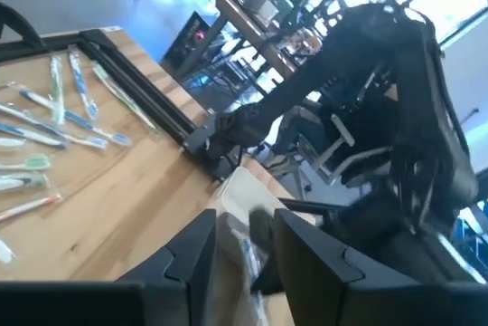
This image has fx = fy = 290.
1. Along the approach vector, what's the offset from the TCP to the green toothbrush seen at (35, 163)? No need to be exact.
0.29 meters
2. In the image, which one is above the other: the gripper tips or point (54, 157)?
point (54, 157)
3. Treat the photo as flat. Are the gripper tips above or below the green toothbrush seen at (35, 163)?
below
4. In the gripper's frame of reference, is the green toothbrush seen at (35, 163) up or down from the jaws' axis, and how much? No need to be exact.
0.08 meters down
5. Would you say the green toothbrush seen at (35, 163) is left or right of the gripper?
left
